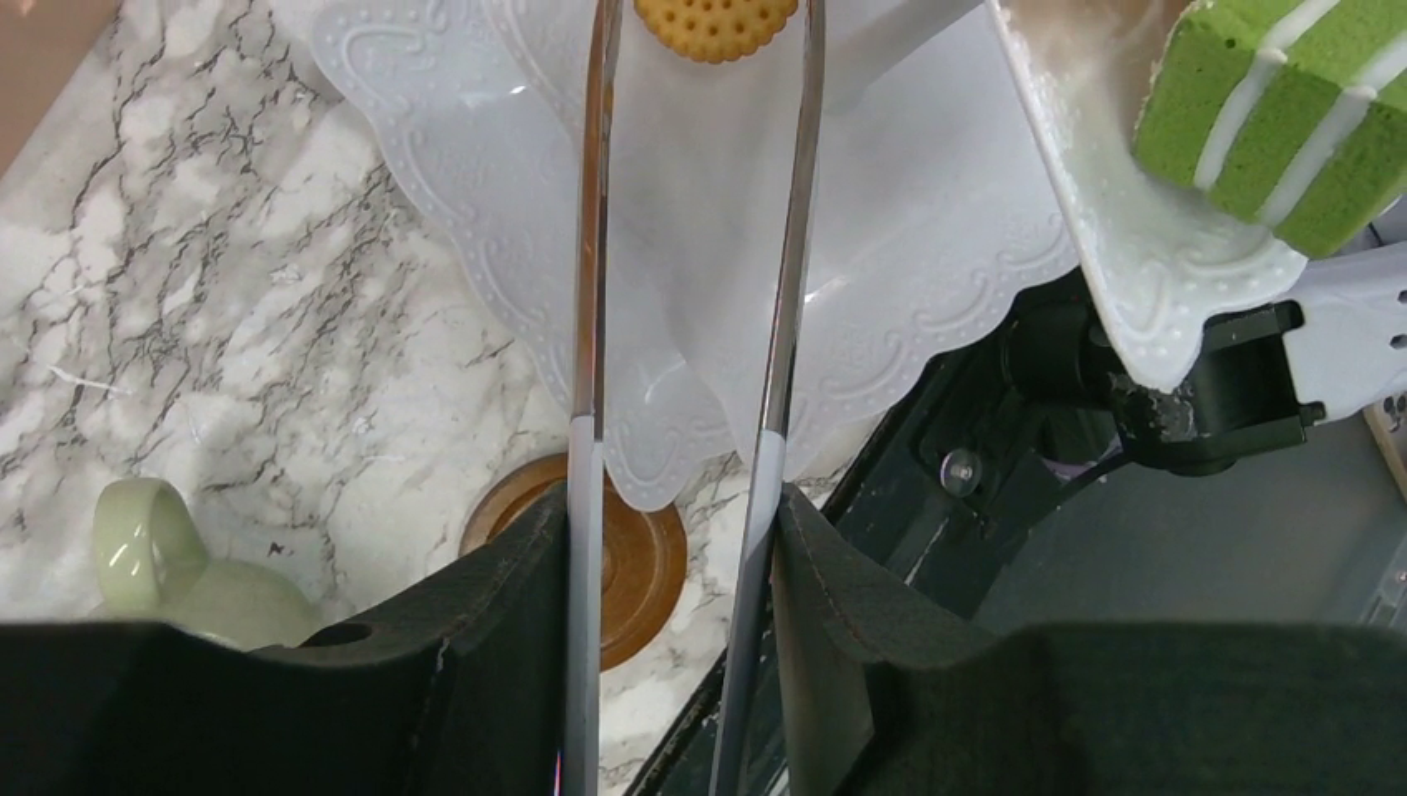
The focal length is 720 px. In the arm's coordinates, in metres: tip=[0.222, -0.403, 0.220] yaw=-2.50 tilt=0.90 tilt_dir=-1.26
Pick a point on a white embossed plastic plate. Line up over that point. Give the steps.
White embossed plastic plate: at (939, 228)
Where the gripper would land: (525, 430)
Gap right in the image ≈ 0.120 m
Gap up in the image ≈ 0.077 m
Image right, in the arm's axes = (cos(yaw), sin(yaw)) = (cos(-2.50), sin(-2.50)) = (-0.801, -0.598)
Image up, in the arm's axes = (-sin(yaw), cos(yaw)) = (0.598, -0.801)
Move = gap right × image right + gap up × image up = 0.120 × (-0.801, -0.598) + 0.077 × (0.598, -0.801) = (-0.050, -0.133) m
Target = tip + move = (0.222, -0.403) + (-0.050, -0.133) = (0.172, -0.536) m
Distance to move = √((-0.050)² + (-0.133)²) = 0.142 m
Lined up already (within 0.02 m)? 0.142 ≥ 0.02, so no
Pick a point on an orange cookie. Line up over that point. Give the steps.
Orange cookie: at (715, 32)
Where the gripper would land: (525, 430)
Gap right in the image ≈ 0.024 m
Gap up in the image ≈ 0.113 m
Image right, in the arm's axes = (cos(yaw), sin(yaw)) = (cos(-2.50), sin(-2.50)) = (-0.801, -0.598)
Image up, in the arm's axes = (-sin(yaw), cos(yaw)) = (0.598, -0.801)
Move = gap right × image right + gap up × image up = 0.024 × (-0.801, -0.598) + 0.113 × (0.598, -0.801) = (0.048, -0.105) m
Target = tip + move = (0.222, -0.403) + (0.048, -0.105) = (0.270, -0.508) m
Distance to move = √(0.048² + (-0.105)²) = 0.115 m
Lined up already (within 0.02 m)? 0.115 ≥ 0.02, so no
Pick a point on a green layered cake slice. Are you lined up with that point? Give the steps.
Green layered cake slice: at (1273, 123)
Where the gripper would land: (525, 430)
Gap right in the image ≈ 0.055 m
Gap up in the image ≈ 0.059 m
Image right, in the arm's axes = (cos(yaw), sin(yaw)) = (cos(-2.50), sin(-2.50)) = (-0.801, -0.598)
Image up, in the arm's axes = (-sin(yaw), cos(yaw)) = (0.598, -0.801)
Move = gap right × image right + gap up × image up = 0.055 × (-0.801, -0.598) + 0.059 × (0.598, -0.801) = (-0.009, -0.080) m
Target = tip + move = (0.222, -0.403) + (-0.009, -0.080) = (0.213, -0.483) m
Distance to move = √((-0.009)² + (-0.080)²) = 0.081 m
Lined up (within 0.02 m)? 0.081 ≥ 0.02, so no
